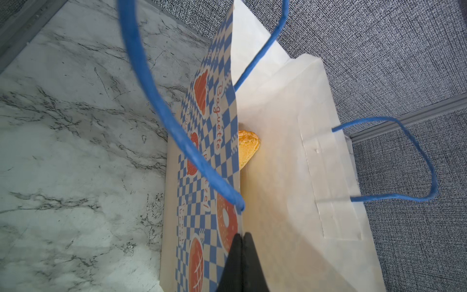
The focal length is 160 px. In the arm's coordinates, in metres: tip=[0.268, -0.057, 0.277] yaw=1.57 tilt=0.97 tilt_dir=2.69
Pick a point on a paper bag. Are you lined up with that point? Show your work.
Paper bag: at (291, 151)
Going straight down, the gripper lands at: (210, 236)
Error right in the picture ≈ 0.121 m
Error up in the picture ≈ 0.091 m
Picture right, in the arm's axes = (cos(yaw), sin(yaw)) = (cos(1.57), sin(1.57)) = (0.001, 1.000)
Picture up, in the arm's axes = (-sin(yaw), cos(yaw)) = (-1.000, 0.001)
Move = error right × picture right + error up × picture up = 0.121 × (0.001, 1.000) + 0.091 × (-1.000, 0.001) = (-0.091, 0.121) m
Goal = tip + move = (0.268, -0.057) + (-0.091, 0.121) = (0.177, 0.064) m
Length of the move = √((-0.091)² + 0.121²) = 0.151 m
Lined up (within 0.02 m)? 0.151 ≥ 0.02, so no
